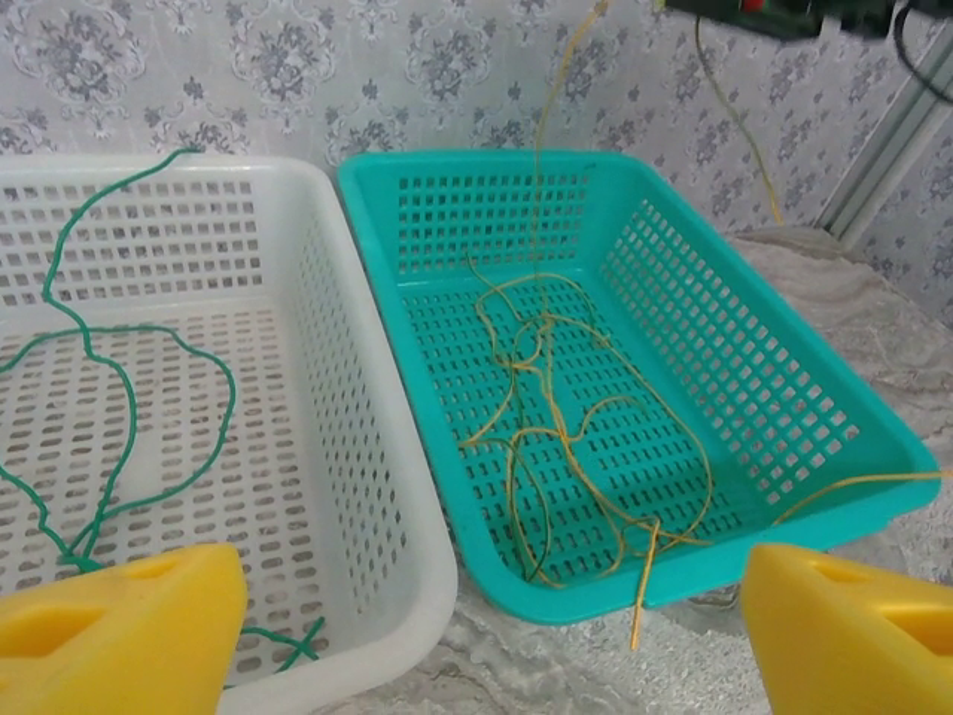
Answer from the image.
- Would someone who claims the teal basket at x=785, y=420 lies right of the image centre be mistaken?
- No.
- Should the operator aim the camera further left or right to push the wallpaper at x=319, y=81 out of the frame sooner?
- Right.
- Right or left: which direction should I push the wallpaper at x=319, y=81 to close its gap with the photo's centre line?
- Right.
